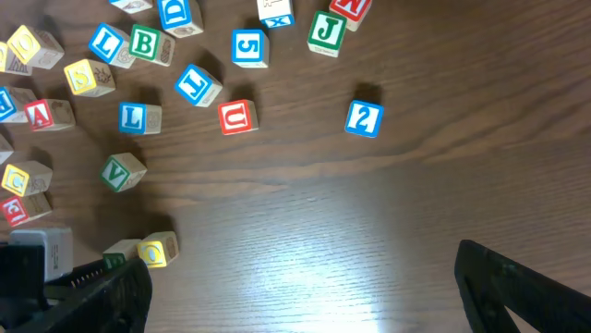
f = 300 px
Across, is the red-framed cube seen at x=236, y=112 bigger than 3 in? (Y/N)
N
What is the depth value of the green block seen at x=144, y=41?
11.6 in
